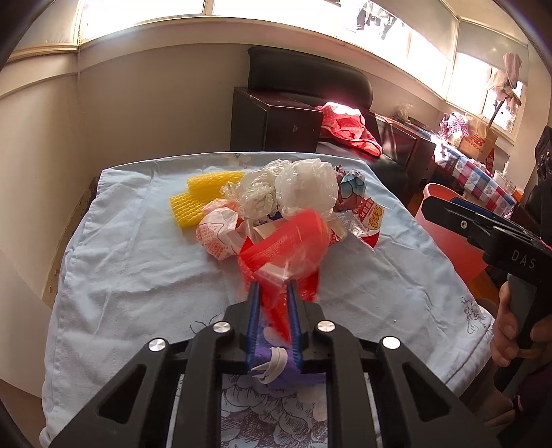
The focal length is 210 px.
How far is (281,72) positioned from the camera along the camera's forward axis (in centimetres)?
86.6

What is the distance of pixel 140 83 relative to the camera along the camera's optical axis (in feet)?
2.462

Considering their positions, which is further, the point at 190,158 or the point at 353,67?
the point at 353,67

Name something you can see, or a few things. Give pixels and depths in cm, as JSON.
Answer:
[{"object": "white plastic bag", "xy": [307, 190], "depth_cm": 17.5}, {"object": "red plastic wrapper", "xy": [286, 241], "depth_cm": 12.9}, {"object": "purple wrapper", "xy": [276, 365], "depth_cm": 11.0}]

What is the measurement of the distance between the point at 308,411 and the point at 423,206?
0.564 ft

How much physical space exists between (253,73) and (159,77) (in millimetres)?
509

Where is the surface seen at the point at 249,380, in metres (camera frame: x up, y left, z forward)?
(-0.106, 0.018, 0.127)

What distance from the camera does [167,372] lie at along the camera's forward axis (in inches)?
2.19

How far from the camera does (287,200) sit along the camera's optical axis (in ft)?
0.588

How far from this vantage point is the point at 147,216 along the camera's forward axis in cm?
23.7

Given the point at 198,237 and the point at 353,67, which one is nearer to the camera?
the point at 198,237

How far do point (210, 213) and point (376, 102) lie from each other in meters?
1.810

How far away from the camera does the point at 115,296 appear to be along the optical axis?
0.152 metres

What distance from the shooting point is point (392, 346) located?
0.198ft

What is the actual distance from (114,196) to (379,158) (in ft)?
3.325

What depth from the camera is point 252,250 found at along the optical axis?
13.2cm

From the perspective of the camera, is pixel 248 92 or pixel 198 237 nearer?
pixel 198 237

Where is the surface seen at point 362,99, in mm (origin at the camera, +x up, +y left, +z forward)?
(846, -554, 1057)
